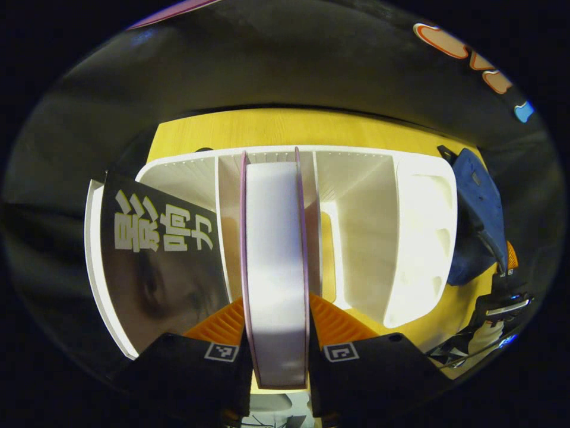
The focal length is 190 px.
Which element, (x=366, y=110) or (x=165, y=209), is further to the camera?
(x=366, y=110)

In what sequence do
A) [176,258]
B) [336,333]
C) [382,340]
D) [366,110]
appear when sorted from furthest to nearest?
[366,110] > [176,258] > [336,333] > [382,340]

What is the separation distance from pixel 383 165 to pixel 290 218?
140mm

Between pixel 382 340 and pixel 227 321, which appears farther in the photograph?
pixel 227 321

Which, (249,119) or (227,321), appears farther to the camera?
(249,119)

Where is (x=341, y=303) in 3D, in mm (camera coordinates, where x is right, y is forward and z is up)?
(110, 318, -195)

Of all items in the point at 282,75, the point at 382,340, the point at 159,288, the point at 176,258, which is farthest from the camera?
the point at 282,75

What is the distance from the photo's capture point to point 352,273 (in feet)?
0.953

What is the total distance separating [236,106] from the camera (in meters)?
0.333

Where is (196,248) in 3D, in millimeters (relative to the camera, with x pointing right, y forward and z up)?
(-100, 194, -43)

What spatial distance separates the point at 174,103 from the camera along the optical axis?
0.265 m

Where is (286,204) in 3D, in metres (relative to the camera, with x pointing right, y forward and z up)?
(0.001, 0.118, 0.007)

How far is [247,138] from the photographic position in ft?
1.168

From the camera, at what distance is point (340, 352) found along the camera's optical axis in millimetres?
59

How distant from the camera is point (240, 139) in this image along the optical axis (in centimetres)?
35.4

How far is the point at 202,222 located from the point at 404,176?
0.792ft

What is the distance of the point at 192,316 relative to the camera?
0.480ft

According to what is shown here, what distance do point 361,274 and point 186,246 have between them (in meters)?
0.239

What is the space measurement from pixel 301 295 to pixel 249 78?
13.06 inches

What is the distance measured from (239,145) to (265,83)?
151 mm

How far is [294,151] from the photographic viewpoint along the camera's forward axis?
160mm

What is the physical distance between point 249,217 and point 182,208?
0.359 feet

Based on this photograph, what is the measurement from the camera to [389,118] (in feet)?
1.280
